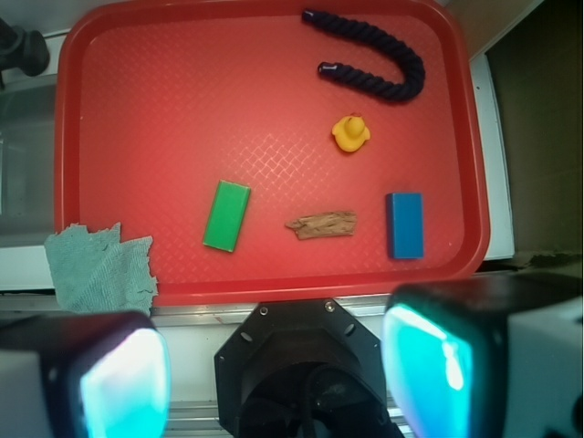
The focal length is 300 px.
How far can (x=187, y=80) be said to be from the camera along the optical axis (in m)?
0.280

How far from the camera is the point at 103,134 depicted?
277 millimetres

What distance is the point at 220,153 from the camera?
0.277 meters

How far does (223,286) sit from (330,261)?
0.327 ft

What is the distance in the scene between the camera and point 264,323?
0.833 ft

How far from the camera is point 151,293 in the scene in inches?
10.33

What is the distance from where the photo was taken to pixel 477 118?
278 mm

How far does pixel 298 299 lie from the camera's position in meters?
0.263

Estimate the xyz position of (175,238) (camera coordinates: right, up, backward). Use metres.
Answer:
(-0.093, -0.014, -0.273)

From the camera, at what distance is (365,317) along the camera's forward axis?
273 mm

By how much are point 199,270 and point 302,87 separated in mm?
196

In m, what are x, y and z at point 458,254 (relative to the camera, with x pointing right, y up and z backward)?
(0.172, -0.029, -0.279)

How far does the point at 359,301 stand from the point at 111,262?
0.747 feet

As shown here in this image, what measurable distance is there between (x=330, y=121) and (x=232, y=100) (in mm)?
95

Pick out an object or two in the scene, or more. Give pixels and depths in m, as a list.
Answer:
- green block [226,215]: 0.263 m
- yellow duck [351,132]: 0.262 m
- brown wood chip [322,224]: 0.265 m
- teal cloth [99,269]: 0.265 m
- red tray [146,110]: 0.278 m
- blue block [405,224]: 0.270 m
